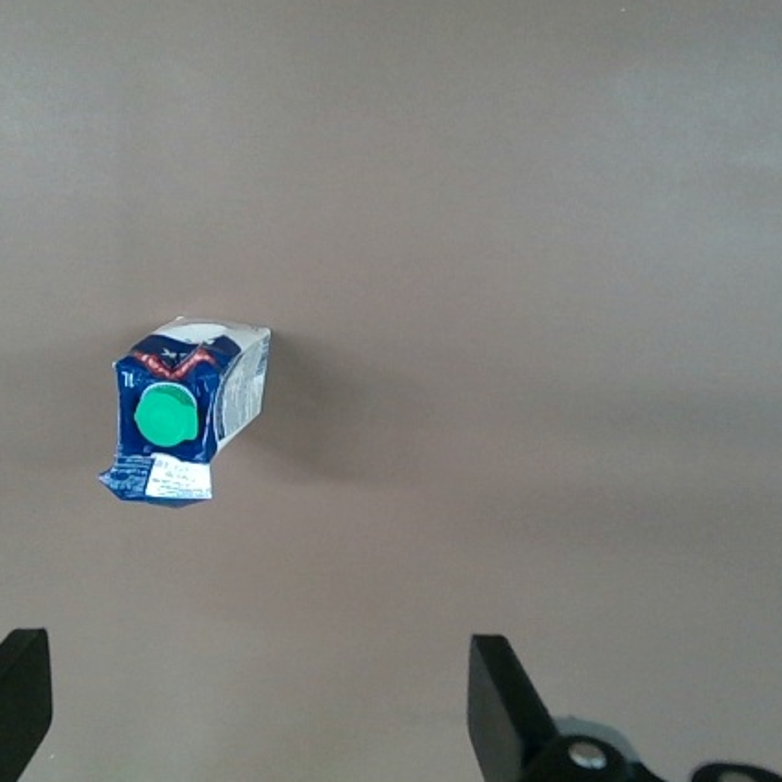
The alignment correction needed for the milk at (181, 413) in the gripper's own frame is 5.7 centimetres left and 2.4 centimetres up.
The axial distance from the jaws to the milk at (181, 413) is 21.6 centimetres.
